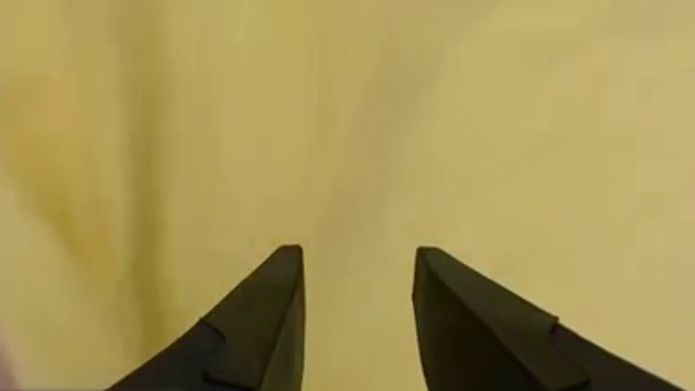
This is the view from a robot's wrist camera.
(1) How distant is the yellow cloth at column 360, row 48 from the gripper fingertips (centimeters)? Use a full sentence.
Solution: The distance separating the yellow cloth at column 360, row 48 from the fingertips is 12 centimeters.
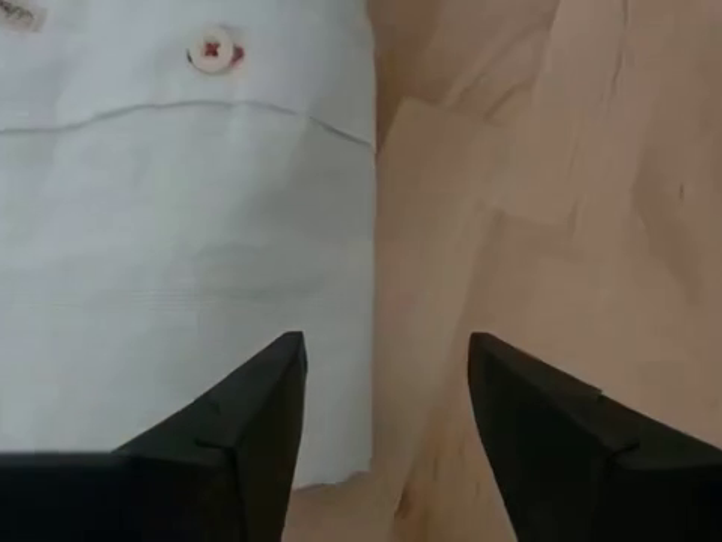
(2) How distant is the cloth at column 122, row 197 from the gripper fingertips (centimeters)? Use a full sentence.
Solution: The distance separating the cloth at column 122, row 197 from the fingertips is 10 centimeters.
